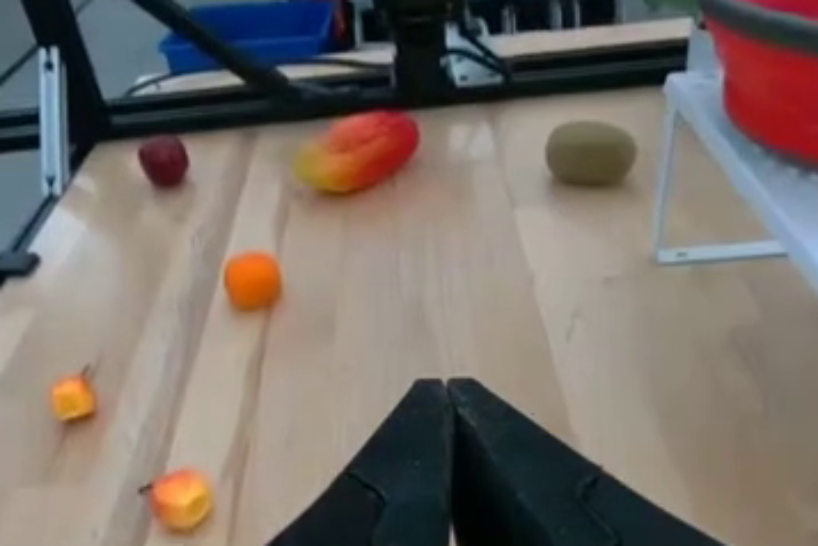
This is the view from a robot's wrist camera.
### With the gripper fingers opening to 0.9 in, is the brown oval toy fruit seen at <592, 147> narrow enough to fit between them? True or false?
False

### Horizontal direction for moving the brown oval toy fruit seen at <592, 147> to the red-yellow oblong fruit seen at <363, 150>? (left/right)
left

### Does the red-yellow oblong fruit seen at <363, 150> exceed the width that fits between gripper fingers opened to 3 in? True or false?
False

